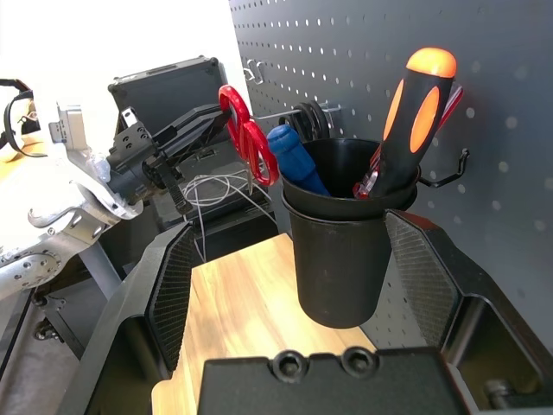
What's the depth of the surface at <467, 340> in this frame? Reply in plain English.
About 8.4 cm from the camera.
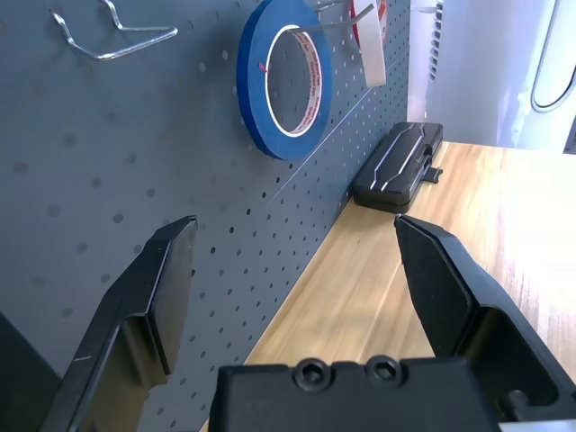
What's the depth of the surface at <164, 302> in this frame? Reply in plain English.
About 8.7 cm from the camera.
